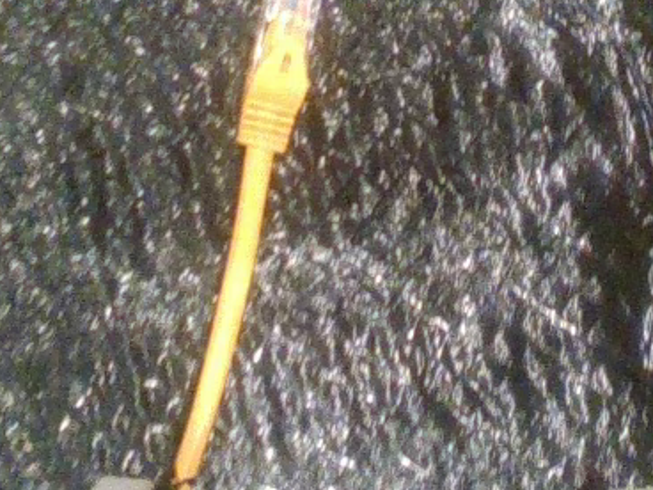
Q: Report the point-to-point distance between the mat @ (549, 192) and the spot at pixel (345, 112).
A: They're about 2.1 inches apart.
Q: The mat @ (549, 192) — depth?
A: 10.1 inches from the camera.
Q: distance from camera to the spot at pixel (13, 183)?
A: The spot at pixel (13, 183) sits about 9.7 inches away.
